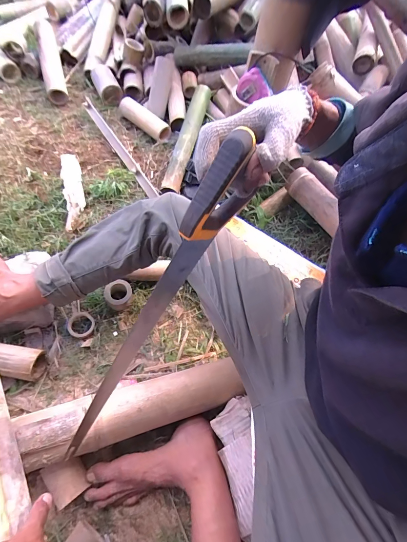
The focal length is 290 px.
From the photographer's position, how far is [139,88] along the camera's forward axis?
1.08 metres

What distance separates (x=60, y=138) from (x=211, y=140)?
86.8 centimetres

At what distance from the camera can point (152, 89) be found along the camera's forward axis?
1.04m

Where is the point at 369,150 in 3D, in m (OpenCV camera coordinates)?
(0.109, -0.079, 0.189)

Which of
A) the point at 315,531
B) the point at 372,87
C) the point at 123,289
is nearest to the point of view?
the point at 315,531

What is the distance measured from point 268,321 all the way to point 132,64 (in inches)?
45.95

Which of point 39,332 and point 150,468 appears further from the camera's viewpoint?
point 39,332

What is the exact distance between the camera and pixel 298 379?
0.42m

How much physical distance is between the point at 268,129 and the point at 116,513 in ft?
2.23

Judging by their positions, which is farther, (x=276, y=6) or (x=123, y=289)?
(x=123, y=289)

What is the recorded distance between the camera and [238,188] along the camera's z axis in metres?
0.34

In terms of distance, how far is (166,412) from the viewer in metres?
0.54

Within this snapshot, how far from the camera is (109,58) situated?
1118mm

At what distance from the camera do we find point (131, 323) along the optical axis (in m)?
0.74

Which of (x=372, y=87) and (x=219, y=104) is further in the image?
(x=219, y=104)

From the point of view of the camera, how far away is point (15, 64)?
1.11 metres

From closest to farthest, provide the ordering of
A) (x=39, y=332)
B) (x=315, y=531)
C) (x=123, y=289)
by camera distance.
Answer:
(x=315, y=531), (x=39, y=332), (x=123, y=289)

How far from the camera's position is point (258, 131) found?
0.31m

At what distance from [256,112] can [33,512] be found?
557 mm

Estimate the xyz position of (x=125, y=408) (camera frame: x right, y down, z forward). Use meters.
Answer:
(-0.140, 0.246, 0.515)

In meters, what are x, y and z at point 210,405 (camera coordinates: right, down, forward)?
(0.014, 0.268, 0.574)

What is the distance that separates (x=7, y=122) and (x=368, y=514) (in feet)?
4.35

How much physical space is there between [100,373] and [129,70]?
110.3 cm
